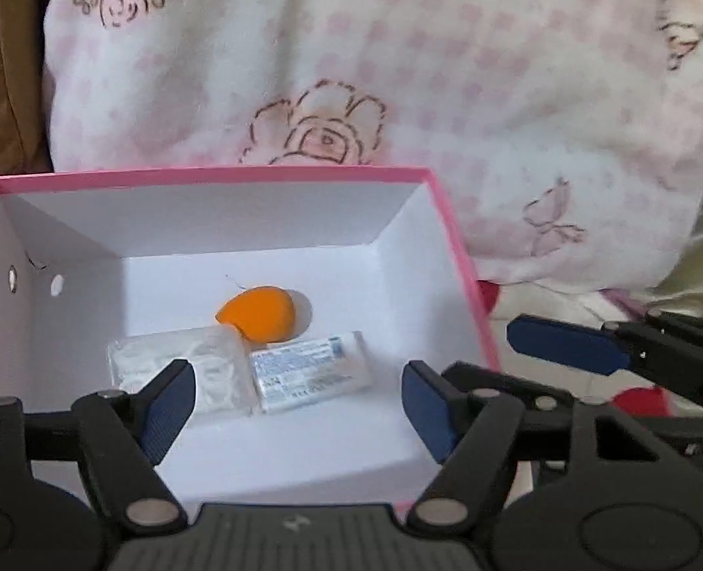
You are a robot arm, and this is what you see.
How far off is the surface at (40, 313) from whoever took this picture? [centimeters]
29.8 centimeters
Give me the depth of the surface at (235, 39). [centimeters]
25.6 centimeters
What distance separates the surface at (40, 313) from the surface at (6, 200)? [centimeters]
9.7 centimeters
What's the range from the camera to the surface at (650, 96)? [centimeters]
34.0 centimeters
